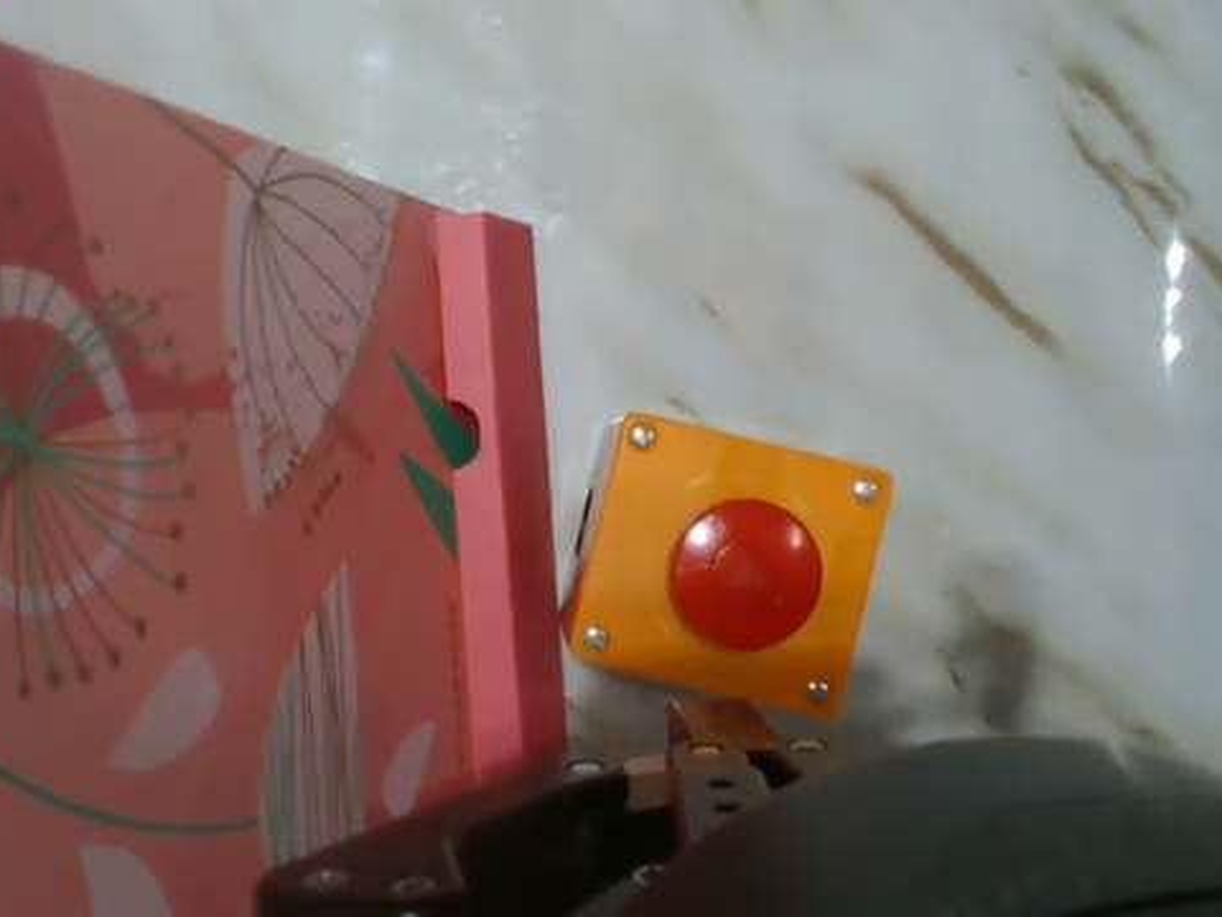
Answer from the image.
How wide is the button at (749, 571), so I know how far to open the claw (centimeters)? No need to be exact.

4 centimeters

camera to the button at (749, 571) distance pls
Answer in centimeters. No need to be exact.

30 centimeters

